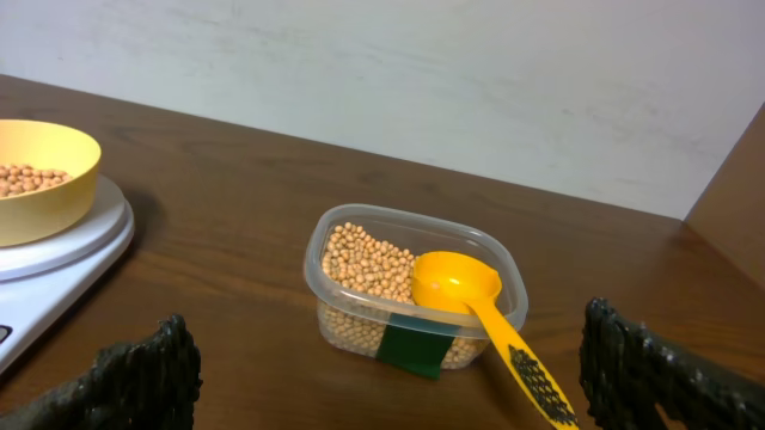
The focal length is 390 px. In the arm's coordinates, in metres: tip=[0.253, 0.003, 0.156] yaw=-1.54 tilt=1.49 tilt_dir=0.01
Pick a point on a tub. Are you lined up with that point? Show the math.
Tub: pixel (342, 323)
Spot straight below the gripper: below the picture
Offset right in the picture ~ 0.000 m
Offset up in the picture ~ 0.130 m
Picture right, in the arm's axes = (cos(yaw), sin(yaw)) = (cos(-1.54), sin(-1.54)) = (0.031, -1.000)
Picture up, in the arm's axes = (-sin(yaw), cos(yaw)) = (1.000, 0.031)
Move = offset right * picture right + offset up * picture up = 0.000 * (0.031, -1.000) + 0.130 * (1.000, 0.031) = (0.130, 0.004) m
Goal = tip + move = (0.253, 0.003) + (0.130, 0.004) = (0.383, 0.007) m
Distance to move = sqrt(0.130**2 + 0.004**2) = 0.130 m
Lined up (within 0.02 m)? 0.130 >= 0.02, so no
